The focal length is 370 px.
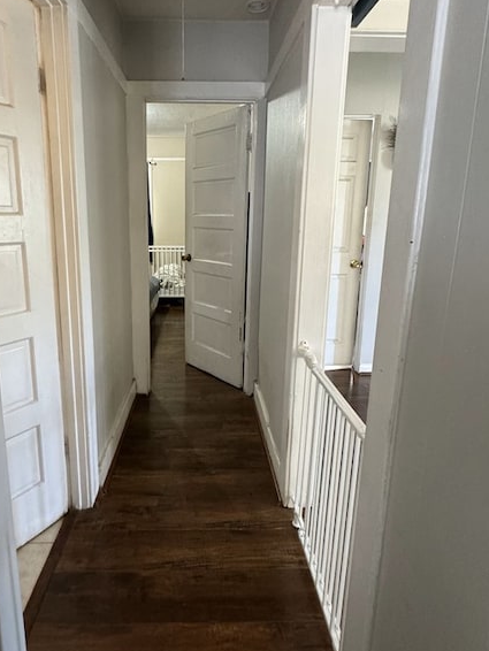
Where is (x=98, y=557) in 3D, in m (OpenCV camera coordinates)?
(-0.62, 0.95, 1.58)

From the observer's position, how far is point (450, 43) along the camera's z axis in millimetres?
627

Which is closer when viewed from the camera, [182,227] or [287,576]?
[287,576]

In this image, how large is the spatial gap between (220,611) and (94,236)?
63.8 inches

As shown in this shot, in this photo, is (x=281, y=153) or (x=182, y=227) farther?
(x=182, y=227)

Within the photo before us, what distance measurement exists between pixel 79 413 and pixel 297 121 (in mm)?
1653

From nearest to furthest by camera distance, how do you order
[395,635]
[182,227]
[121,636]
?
[395,635] < [121,636] < [182,227]

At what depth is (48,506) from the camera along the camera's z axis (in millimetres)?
1672

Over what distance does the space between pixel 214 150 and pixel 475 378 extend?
274 cm

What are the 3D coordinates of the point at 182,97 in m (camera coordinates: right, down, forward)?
(-0.45, -1.60, 2.43)

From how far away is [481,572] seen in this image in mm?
622

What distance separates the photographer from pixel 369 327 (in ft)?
11.4

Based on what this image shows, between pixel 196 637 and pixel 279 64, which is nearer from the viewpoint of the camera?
pixel 196 637

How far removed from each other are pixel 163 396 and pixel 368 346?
73.2 inches

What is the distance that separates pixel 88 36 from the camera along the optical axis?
1.51 metres

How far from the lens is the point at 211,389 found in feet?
10.3

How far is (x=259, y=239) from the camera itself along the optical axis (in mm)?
2731

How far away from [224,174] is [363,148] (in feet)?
4.22

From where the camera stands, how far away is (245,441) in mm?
2456

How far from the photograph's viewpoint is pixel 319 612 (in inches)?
58.4

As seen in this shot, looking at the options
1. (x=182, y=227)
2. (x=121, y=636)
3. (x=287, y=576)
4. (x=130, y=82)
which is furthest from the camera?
(x=182, y=227)

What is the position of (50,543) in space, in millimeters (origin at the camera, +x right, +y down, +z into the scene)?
(-858, 935, 1628)

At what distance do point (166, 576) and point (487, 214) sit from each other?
64.3 inches
